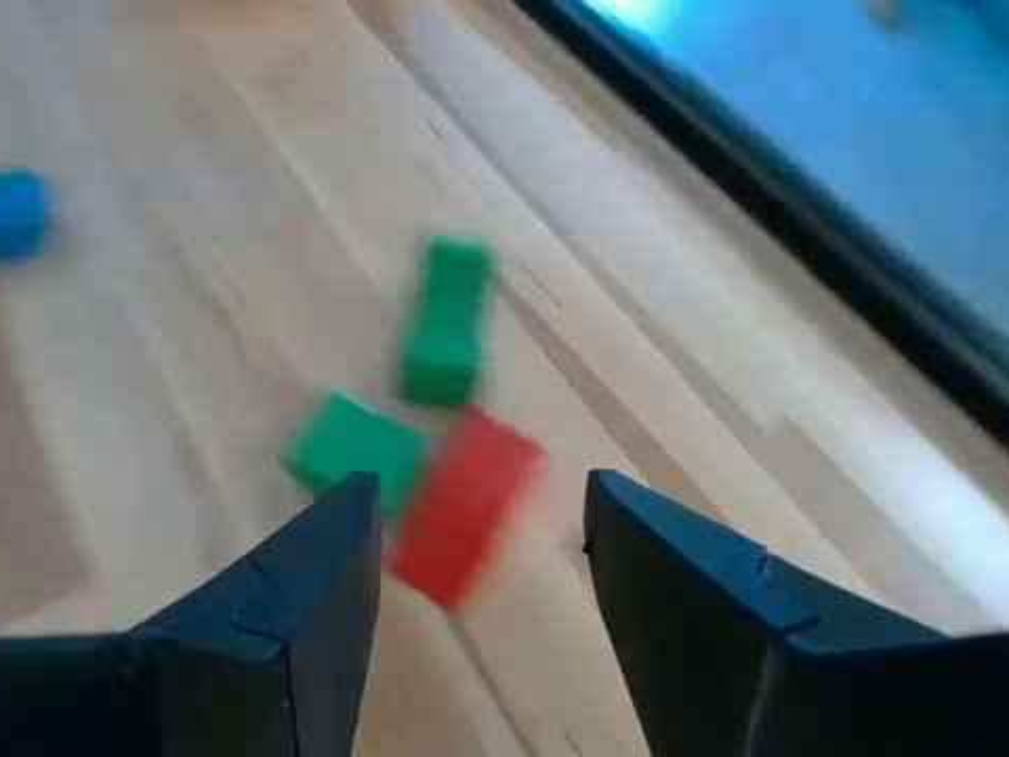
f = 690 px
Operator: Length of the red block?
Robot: 5.9 cm
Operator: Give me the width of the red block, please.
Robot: 2.8 cm
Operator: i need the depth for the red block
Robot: 21.9 cm
